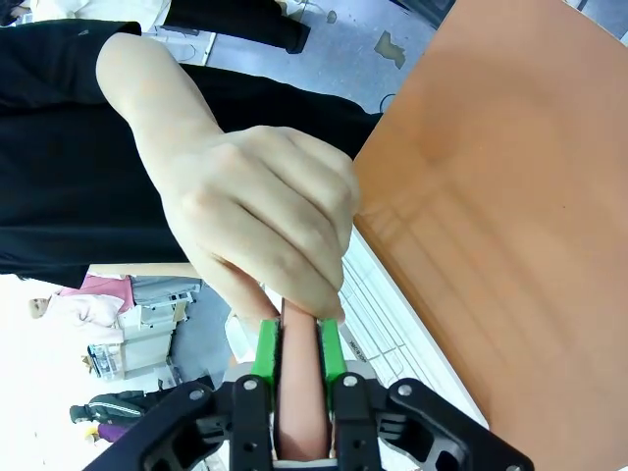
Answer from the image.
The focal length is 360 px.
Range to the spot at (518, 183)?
It's 36.4 cm away.
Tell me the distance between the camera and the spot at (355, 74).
I'd say 141.1 cm.
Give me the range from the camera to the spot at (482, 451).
7.9 cm, roughly.
